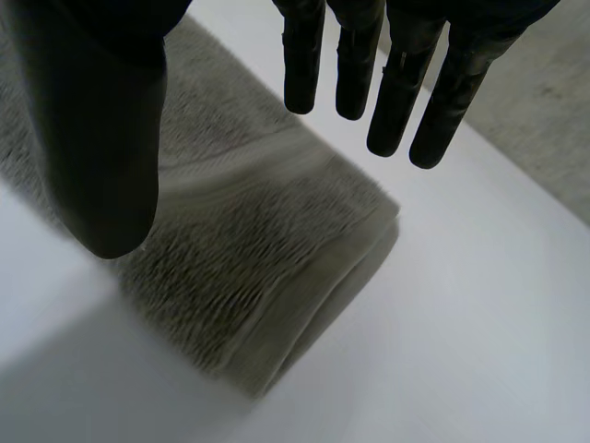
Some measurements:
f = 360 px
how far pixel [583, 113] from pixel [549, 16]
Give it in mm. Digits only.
149
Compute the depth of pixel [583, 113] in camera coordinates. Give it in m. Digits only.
0.533
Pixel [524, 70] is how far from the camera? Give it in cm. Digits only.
54.8
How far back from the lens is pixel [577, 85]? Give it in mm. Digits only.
523
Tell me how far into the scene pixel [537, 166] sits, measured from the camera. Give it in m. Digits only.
0.589
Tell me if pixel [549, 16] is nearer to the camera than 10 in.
Nope.
